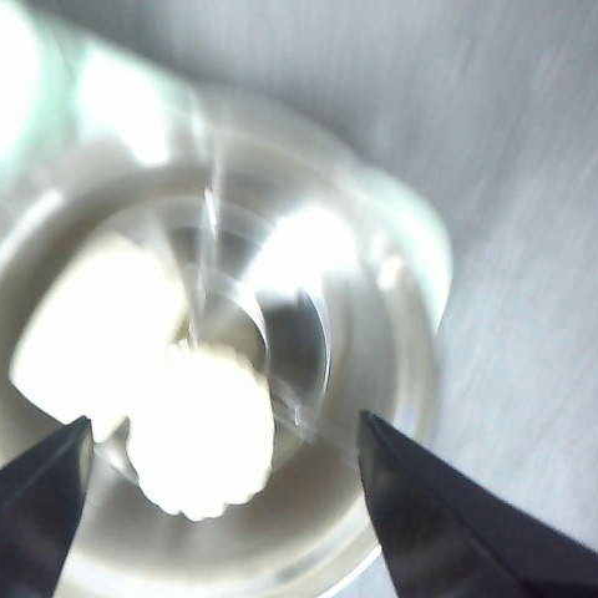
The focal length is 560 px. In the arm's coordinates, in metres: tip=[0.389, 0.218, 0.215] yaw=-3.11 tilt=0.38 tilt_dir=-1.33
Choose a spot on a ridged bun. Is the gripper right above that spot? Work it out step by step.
Ridged bun: pixel (198, 435)
Where the gripper would land: (242, 384)
Error right in the picture ~ -0.016 m
Error up in the picture ~ -0.017 m
Picture right, in the arm's axes = (cos(yaw), sin(yaw)) = (cos(-3.11), sin(-3.11)) = (-1.000, -0.032)
Picture up, in the arm's axes = (-sin(yaw), cos(yaw)) = (0.032, -1.000)
Move = error right * picture right + error up * picture up = -0.016 * (-1.000, -0.032) + (-0.017) * (0.032, -1.000) = (0.015, 0.018) m
New position = tip + move = (0.389, 0.218) + (0.015, 0.018) = (0.404, 0.236) m
Distance to move = sqrt(0.015**2 + 0.018**2) = 0.023 m
Lined up (within 0.02 m)? 0.023 >= 0.02, so no
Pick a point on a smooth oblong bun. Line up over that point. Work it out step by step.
Smooth oblong bun: pixel (96, 330)
Where the gripper would land: (242, 384)
Error right in the picture ~ -0.046 m
Error up in the picture ~ 0.019 m
Picture right, in the arm's axes = (cos(yaw), sin(yaw)) = (cos(-3.11), sin(-3.11)) = (-1.000, -0.032)
Picture up, in the arm's axes = (-sin(yaw), cos(yaw)) = (0.032, -1.000)
Move = error right * picture right + error up * picture up = -0.046 * (-1.000, -0.032) + 0.019 * (0.032, -1.000) = (0.047, -0.018) m
New position = tip + move = (0.389, 0.218) + (0.047, -0.018) = (0.436, 0.200) m
Distance to move = sqrt(0.047**2 + (-0.018)**2) = 0.050 m
Lined up already (within 0.02 m)? 0.050 >= 0.02, so no
